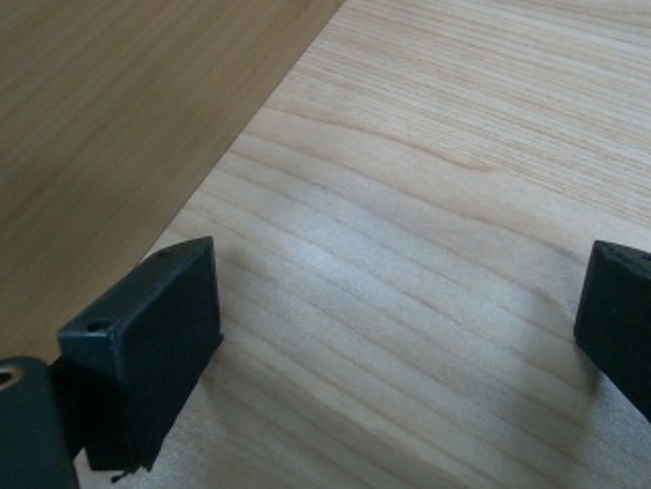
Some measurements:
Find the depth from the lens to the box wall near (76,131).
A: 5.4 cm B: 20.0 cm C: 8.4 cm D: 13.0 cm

C: 8.4 cm

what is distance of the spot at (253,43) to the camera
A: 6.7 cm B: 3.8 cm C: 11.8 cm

C: 11.8 cm

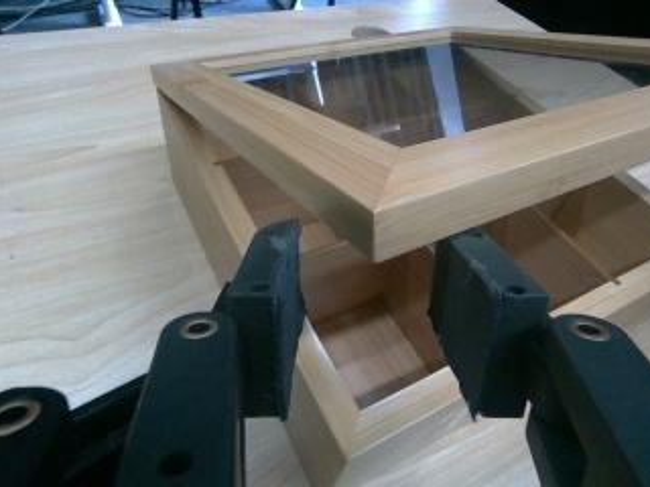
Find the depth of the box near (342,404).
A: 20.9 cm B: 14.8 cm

B: 14.8 cm

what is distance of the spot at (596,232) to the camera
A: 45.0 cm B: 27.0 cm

B: 27.0 cm

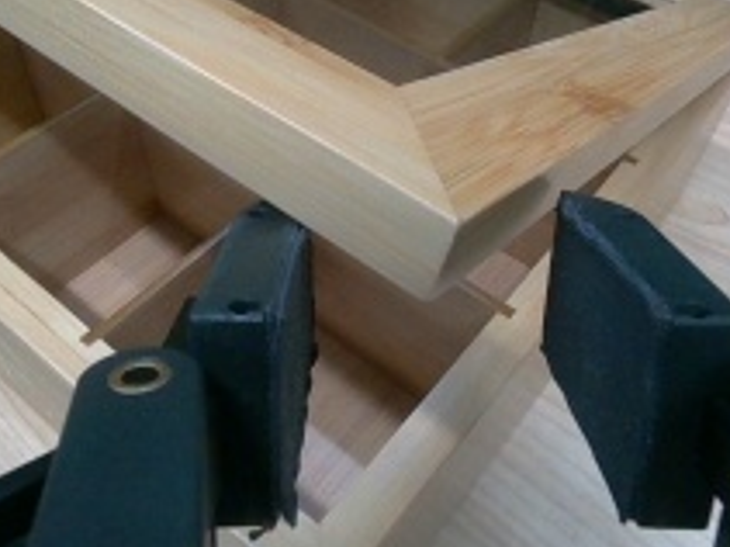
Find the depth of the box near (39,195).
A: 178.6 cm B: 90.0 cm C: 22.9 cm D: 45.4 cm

C: 22.9 cm

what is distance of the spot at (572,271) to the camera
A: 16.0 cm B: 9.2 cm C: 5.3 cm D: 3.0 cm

B: 9.2 cm

